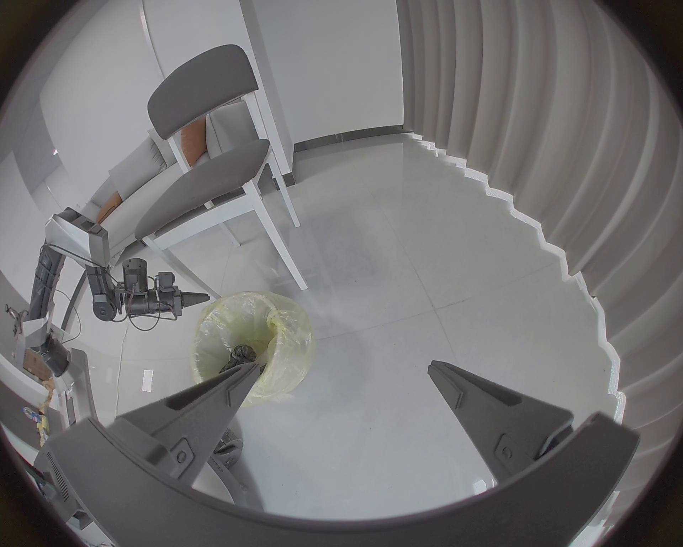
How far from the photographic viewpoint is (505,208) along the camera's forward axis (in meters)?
0.74

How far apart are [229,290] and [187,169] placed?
1.720 ft

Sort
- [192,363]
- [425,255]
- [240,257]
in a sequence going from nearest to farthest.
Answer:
1. [192,363]
2. [425,255]
3. [240,257]

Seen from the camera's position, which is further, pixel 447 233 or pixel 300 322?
pixel 447 233

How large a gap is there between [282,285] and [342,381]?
1.347 ft

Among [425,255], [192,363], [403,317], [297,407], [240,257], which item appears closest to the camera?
[192,363]

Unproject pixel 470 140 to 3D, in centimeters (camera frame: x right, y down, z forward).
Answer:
(82.6, -84.8, 84.7)

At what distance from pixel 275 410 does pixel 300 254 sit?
0.58 metres

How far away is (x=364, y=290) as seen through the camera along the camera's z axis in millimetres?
620

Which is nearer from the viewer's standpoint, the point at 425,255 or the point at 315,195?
the point at 425,255

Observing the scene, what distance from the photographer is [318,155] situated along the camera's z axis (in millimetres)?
1461

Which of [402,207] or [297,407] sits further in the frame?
[402,207]

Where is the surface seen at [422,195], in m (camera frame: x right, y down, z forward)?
(0.432, -0.416, 0.881)

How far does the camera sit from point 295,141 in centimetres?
151.2

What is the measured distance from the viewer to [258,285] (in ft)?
2.33

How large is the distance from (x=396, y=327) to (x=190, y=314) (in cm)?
85.7

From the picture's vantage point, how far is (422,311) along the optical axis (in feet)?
1.78

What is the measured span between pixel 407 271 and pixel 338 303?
0.27 m

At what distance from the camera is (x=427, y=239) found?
2.309 ft

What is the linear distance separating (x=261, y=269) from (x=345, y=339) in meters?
0.47

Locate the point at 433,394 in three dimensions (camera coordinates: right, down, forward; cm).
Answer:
(24.6, 31.6, 40.2)

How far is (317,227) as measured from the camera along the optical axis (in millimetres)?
854

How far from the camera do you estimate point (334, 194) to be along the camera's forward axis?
1.00 m
